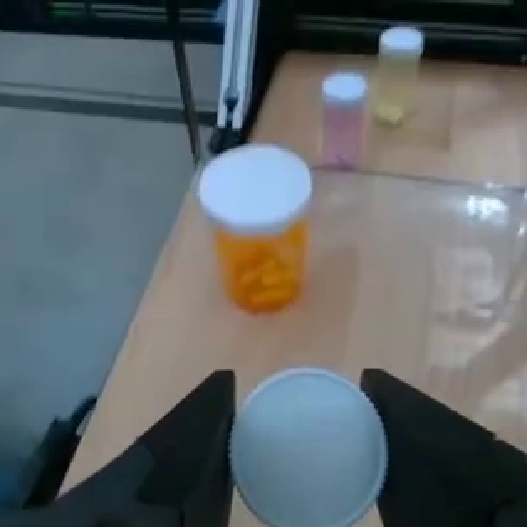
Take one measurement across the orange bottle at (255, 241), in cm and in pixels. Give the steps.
True span ≈ 7.7 cm
Opposite edges: (255, 145), (255, 311)
Span in pixels = 311 - 145 = 166 px
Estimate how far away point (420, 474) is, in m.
0.08
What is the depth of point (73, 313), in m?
1.32
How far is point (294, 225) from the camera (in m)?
0.22
